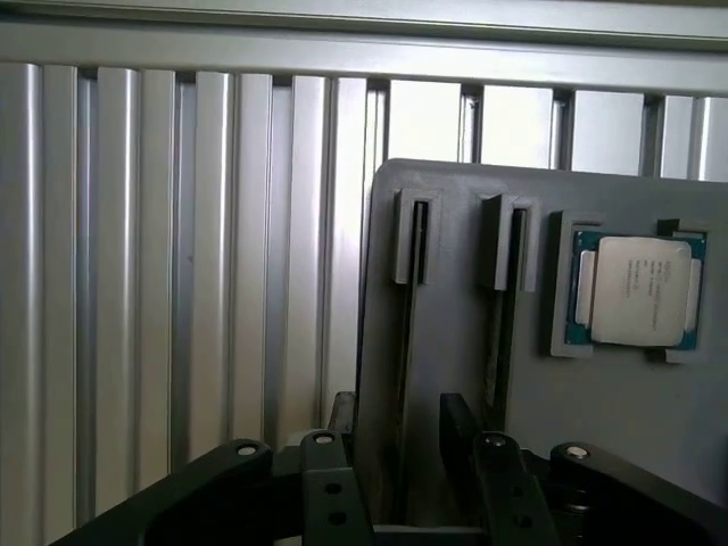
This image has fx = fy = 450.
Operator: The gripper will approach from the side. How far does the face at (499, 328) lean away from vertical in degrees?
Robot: 0 degrees.
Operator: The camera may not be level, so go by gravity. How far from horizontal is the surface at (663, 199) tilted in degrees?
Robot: 4 degrees.
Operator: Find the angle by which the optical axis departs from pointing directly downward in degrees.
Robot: 3 degrees.
